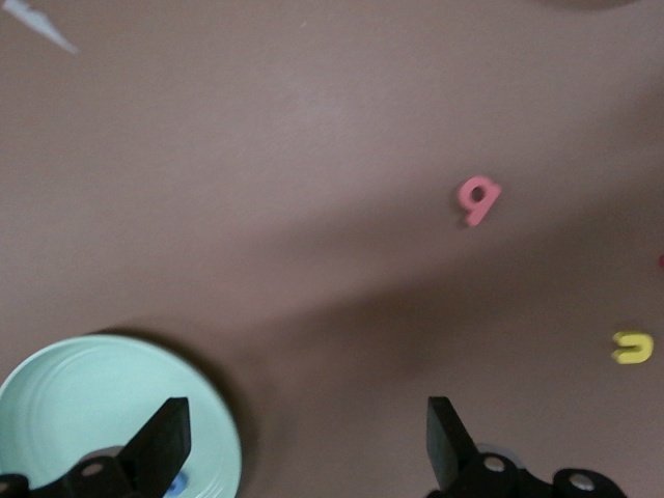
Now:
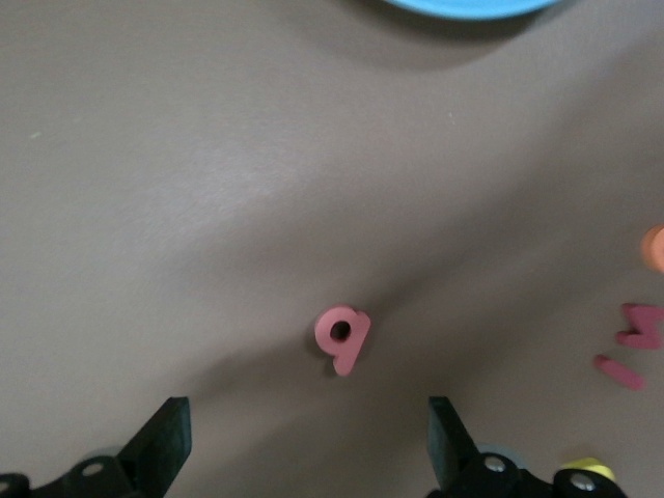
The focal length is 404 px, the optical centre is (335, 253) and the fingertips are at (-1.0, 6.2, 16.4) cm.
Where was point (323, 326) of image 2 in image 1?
[466, 187]
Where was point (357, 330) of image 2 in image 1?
[489, 195]
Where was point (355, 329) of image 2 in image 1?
[488, 194]
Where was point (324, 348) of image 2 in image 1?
[462, 204]
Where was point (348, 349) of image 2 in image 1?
[479, 207]
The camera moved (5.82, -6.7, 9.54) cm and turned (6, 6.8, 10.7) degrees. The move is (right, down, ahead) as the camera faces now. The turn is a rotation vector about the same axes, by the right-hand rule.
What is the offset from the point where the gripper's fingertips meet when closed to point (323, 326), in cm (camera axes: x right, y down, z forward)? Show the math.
Same point in image 1: (466, 187)
Lens distortion: small
Corrected for the turn = (466, 187) rotated by (-6, -6.8, -10.7) degrees = (404, 213)
Parallax in y = 213 - 326 = -113 px
Pixels from centre = 213 - 253 = -40 px
Depth = (focal length · move down - pixels from centre · move ahead) / parallax = (404 · (-6.7) - (-40) · 9.54) / (-113) = (-2706.8 - (-381.6)) / (-113) = -2325.2 / (-113) = 20.6 cm
Right of the camera = (x - centre x) · depth / focal length = (323 - 335) · 20.6 / 404 = -0.6 cm
Down from the camera = (y - centre y) · depth / focal length = (326 - 253) · 20.6 / 404 = 3.7 cm
Offset = (right, down, depth) - fingertips = (-0.6, 3.7, 20.6) - (-1.0, 6.2, 16.4) = (0.4, -2.5, 4.2) cm
Is that point where the fingertips would close? no
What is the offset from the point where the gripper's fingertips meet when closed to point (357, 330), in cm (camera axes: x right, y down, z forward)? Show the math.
Same point in image 1: (489, 195)
Lens distortion: small
Corrected for the turn = (489, 195) rotated by (-6, -6.8, -10.7) degrees = (426, 217)
Parallax in y = 217 - 330 = -113 px
Pixels from centre = 217 - 253 = -36 px
Depth = (focal length · move down - pixels from centre · move ahead) / parallax = (404 · (-6.7) - (-36) · 9.54) / (-113) = (-2706.8 - (-343.44)) / (-113) = -2363.36 / (-113) = 20.9 cm
Right of the camera = (x - centre x) · depth / focal length = (357 - 335) · 20.9 / 404 = 1.1 cm
Down from the camera = (y - centre y) · depth / focal length = (330 - 253) · 20.9 / 404 = 4.0 cm
Offset = (right, down, depth) - fingertips = (1.1, 4.0, 20.9) - (-1.0, 6.2, 16.4) = (2.1, -2.2, 4.5) cm
Is that point where the fingertips would close? no
